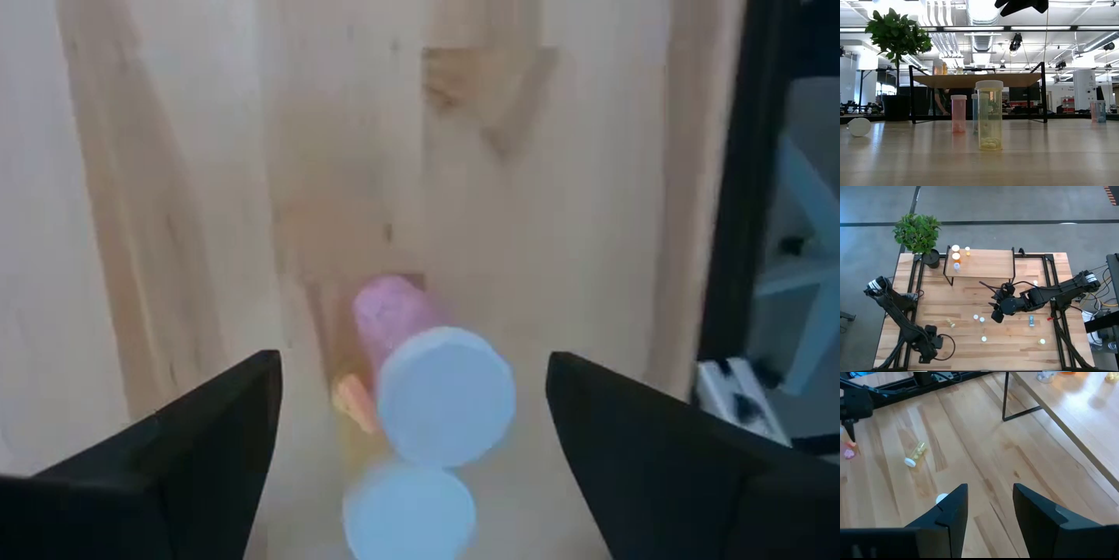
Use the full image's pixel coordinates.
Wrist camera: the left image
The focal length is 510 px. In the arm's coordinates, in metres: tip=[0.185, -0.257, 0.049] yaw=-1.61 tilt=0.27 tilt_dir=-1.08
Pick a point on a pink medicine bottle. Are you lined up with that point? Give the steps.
Pink medicine bottle: at (412, 365)
Where the gripper would land: (417, 372)
Error right in the picture: about -0.007 m
Error up in the picture: about 0.008 m
Picture right, in the arm's axes = (cos(yaw), sin(yaw)) = (cos(-1.61), sin(-1.61)) = (-0.039, -0.999)
Picture up, in the arm's axes = (-sin(yaw), cos(yaw)) = (0.999, -0.039)
Move = error right * picture right + error up * picture up = -0.007 * (-0.039, -0.999) + 0.008 * (0.999, -0.039) = (0.008, 0.007) m
New position = tip + move = (0.185, -0.257) + (0.008, 0.007) = (0.193, -0.250) m
Distance to move = sqrt(0.008^2 + 0.007^2) = 0.011 m
Lined up (within 0.02 m)? 0.011 < 0.02, so yes
